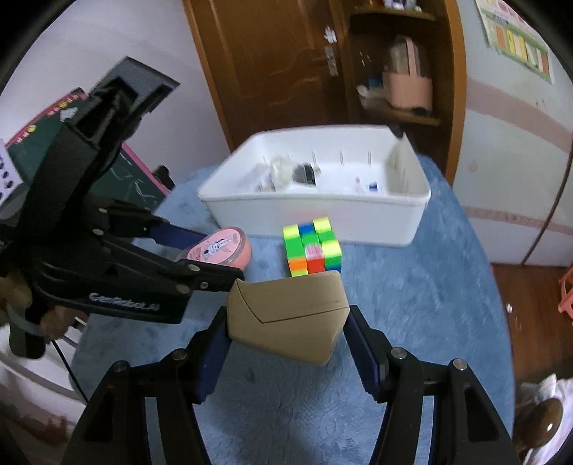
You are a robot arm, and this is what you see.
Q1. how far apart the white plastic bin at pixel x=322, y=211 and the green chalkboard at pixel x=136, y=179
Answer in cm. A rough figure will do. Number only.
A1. 63

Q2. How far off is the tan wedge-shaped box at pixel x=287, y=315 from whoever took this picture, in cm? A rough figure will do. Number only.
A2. 9

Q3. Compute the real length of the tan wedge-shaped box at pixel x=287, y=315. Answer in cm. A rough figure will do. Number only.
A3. 5

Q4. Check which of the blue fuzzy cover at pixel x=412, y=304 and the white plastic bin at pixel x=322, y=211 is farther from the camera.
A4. white plastic bin

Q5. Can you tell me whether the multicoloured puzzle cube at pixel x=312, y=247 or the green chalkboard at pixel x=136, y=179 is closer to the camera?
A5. multicoloured puzzle cube

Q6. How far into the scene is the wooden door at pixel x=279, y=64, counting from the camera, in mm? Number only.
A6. 920

